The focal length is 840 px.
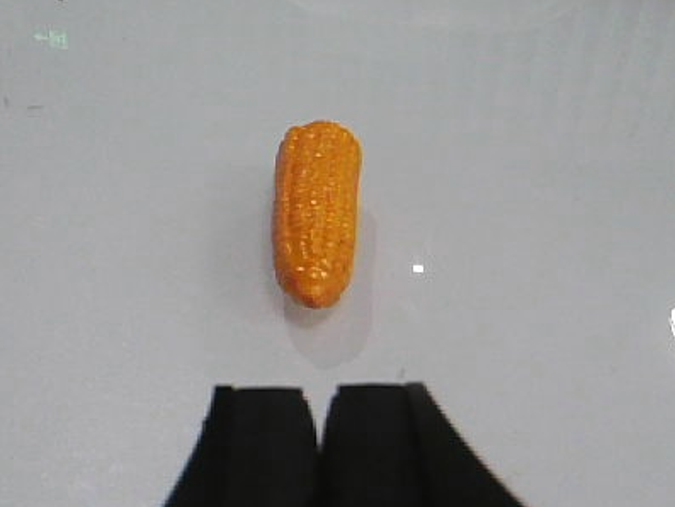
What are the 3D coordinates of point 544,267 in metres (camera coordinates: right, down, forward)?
(0.106, 0.007, 0.434)

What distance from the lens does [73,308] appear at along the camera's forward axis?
38.3 cm

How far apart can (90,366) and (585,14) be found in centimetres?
60.3

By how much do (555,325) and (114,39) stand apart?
0.432 meters

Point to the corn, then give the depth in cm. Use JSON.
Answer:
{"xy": [317, 210], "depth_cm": 39.3}

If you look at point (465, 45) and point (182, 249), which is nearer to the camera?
point (182, 249)

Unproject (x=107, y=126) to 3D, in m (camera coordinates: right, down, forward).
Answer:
(-0.148, -0.082, 0.533)

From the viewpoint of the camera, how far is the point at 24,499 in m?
0.297

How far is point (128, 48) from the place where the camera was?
2.117 feet

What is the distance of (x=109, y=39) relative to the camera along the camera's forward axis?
0.656m

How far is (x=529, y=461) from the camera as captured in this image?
32.8 centimetres

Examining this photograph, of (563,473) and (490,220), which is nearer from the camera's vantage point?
(563,473)

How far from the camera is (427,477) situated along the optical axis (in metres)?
0.094

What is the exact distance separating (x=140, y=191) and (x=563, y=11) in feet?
1.587

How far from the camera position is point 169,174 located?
489mm

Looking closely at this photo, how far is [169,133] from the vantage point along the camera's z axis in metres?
0.532

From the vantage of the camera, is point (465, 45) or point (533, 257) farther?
point (465, 45)

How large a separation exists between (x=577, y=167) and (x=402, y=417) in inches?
17.59
